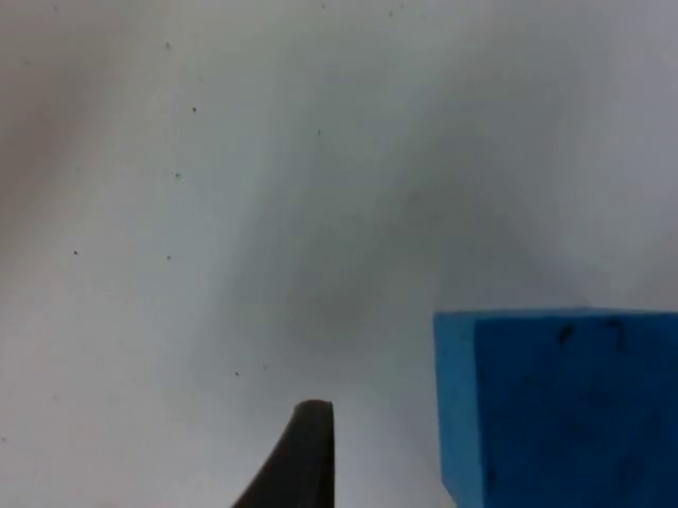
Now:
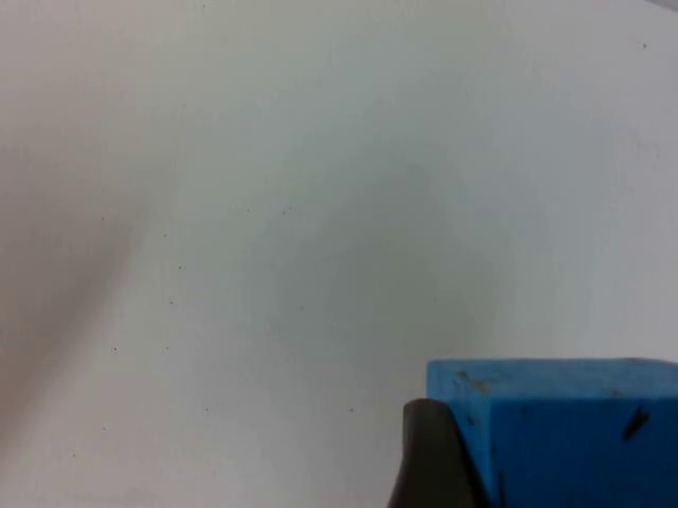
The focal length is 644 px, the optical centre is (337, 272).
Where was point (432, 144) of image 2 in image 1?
out of view
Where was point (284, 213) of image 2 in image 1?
[389, 18]
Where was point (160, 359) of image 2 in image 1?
[156, 283]
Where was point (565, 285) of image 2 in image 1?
out of view
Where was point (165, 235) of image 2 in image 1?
[167, 50]
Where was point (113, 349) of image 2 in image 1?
[73, 260]
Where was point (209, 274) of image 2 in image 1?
[246, 131]
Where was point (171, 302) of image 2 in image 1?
[176, 179]
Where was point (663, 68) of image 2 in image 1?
out of view
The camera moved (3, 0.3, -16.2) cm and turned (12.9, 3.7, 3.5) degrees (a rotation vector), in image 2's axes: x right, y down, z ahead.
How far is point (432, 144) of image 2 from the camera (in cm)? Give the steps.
Same point in image 1: out of view, so can't triangulate
Estimated depth ~ 39.6 cm
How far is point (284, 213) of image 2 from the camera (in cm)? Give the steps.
Same point in image 1: (389, 18)
Lens distortion: small
Corrected for the turn = (389, 18) rotated by (-12.9, -3.7, -3.5) degrees = (335, 173)
Shift in x = 335 - 284 = 51 px
Pixels from centre = 335 - 337 = -2 px
Depth = (focal length * move right - pixels from centre * move ahead) / shift = (644 * 3 - (-2) * (-16.2)) / 51 = (1932 - 32.4) / 51 = 1899.6 / 51 = 37.2 cm
